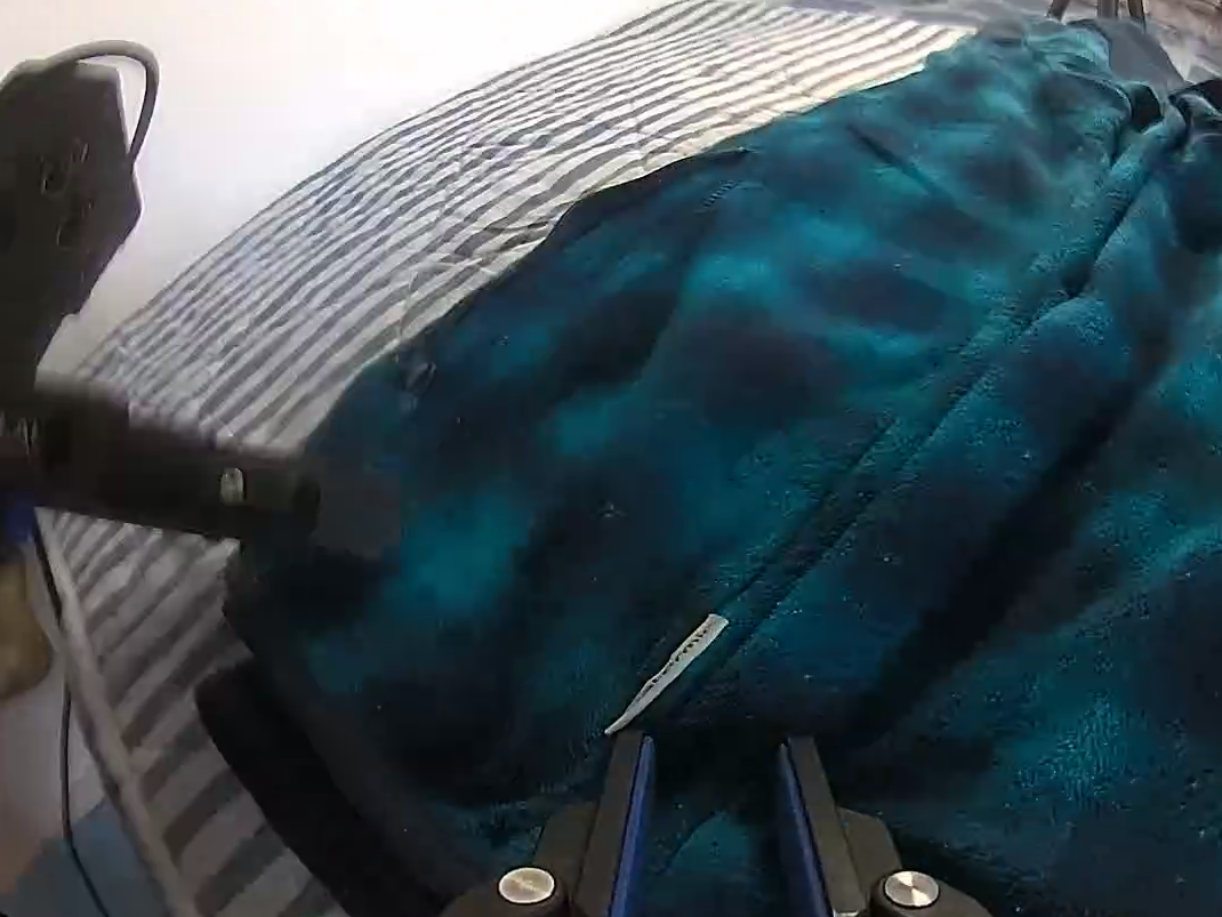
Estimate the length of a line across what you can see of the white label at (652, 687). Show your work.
True size ~ 3.3 cm
Edge pixels: (607, 735), (722, 616)
Size in pixels = sqrt((722 - 607)**2 + (735 - 616)**2) = 165 px
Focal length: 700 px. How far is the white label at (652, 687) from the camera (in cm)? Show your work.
Depth = focal length * true size / size in pixels = 700 * 3.3 / 165 = 14.0 cm
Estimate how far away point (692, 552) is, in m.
0.158
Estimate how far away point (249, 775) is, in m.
0.159
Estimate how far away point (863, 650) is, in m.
0.131
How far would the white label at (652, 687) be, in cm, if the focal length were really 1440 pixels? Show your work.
Depth = focal length * true size / size in pixels = 1440 * 3.3 / 165 = 28.8 cm
